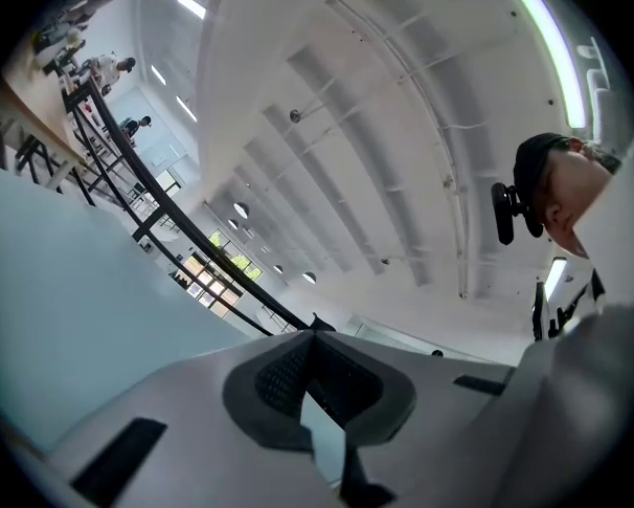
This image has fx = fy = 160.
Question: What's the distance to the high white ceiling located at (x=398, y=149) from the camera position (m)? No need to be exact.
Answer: 2.0 m.

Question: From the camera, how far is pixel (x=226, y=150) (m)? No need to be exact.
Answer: 3.3 m.

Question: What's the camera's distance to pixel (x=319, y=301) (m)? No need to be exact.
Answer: 6.4 m.

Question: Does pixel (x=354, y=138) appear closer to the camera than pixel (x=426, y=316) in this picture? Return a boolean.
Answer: True

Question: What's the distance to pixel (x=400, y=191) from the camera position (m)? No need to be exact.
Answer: 2.5 m.

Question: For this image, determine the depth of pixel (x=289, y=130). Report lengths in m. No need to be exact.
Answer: 2.8 m.

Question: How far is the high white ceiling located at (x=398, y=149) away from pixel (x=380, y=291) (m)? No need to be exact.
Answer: 3.9 m.

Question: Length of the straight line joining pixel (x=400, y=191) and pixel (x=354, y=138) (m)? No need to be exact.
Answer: 1.2 m.

